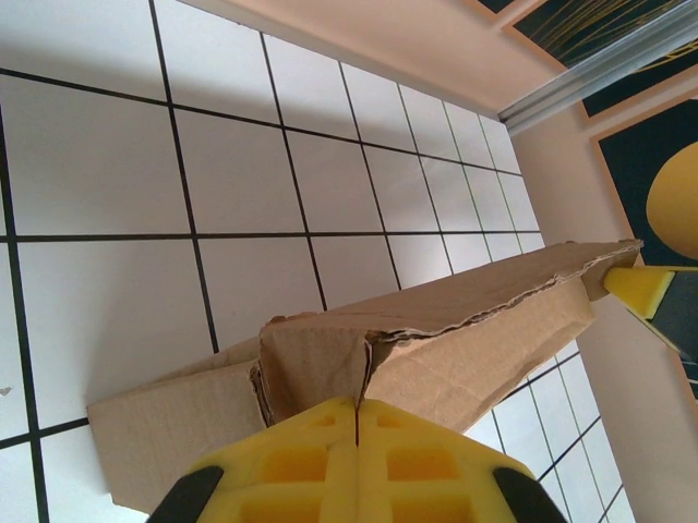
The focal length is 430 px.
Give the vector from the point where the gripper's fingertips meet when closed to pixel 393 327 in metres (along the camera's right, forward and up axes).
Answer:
(0.009, 0.005, 0.020)

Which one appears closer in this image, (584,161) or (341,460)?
(341,460)

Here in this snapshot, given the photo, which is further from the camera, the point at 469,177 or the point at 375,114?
the point at 469,177

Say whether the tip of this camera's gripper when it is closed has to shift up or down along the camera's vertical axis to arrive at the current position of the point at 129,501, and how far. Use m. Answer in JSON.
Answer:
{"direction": "down", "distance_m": 0.080}

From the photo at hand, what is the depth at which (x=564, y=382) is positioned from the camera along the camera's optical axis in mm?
608

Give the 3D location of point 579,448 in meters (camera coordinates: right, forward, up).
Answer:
(0.316, 0.580, -0.251)

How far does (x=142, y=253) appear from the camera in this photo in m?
0.266

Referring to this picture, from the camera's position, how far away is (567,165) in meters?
0.741

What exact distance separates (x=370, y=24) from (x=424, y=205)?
21.0 centimetres

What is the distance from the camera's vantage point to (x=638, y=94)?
2.184ft

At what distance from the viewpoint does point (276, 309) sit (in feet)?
1.049

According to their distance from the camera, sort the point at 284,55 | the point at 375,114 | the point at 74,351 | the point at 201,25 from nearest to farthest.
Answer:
1. the point at 74,351
2. the point at 201,25
3. the point at 284,55
4. the point at 375,114

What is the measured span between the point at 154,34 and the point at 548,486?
1.975ft

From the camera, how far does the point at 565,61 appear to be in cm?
67.0

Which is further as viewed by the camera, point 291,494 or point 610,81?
point 610,81

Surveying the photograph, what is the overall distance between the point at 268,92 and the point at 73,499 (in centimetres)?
32.4

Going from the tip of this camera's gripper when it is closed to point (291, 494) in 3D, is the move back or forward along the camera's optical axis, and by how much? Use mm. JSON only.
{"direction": "back", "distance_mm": 35}

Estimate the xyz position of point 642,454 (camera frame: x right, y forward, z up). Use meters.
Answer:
(0.467, 0.674, -0.301)

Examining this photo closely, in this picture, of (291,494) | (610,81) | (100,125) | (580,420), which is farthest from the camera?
(610,81)

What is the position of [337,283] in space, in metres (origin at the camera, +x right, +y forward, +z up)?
(-0.008, 0.369, -0.017)

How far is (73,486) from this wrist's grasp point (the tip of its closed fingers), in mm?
194

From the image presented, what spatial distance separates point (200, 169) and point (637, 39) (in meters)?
0.685

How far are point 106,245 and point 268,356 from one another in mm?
184

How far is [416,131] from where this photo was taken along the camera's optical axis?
530 mm

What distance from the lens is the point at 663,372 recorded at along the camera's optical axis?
0.653 metres

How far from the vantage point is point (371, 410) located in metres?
0.084

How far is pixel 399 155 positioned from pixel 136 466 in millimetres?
398
